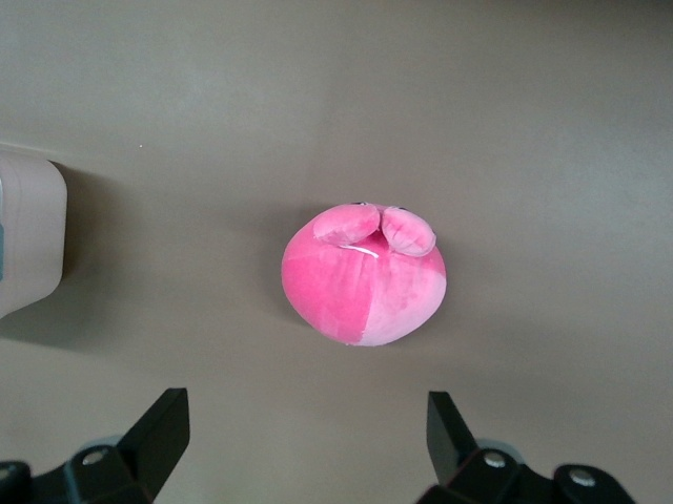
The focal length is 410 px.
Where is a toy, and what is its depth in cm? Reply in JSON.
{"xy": [364, 276], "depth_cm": 39.8}
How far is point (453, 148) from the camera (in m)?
0.508
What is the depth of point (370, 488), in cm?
58.9
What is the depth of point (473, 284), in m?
0.533
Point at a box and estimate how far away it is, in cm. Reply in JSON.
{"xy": [27, 247], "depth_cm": 46.8}
